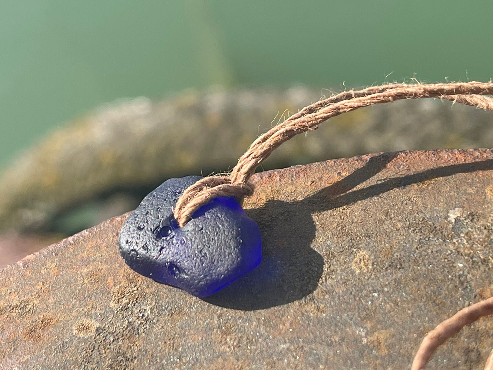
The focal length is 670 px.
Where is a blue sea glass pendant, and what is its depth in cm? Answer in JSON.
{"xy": [190, 243], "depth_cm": 10.3}
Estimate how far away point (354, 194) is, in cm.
11.4
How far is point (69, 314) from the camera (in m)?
0.109
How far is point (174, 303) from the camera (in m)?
0.107
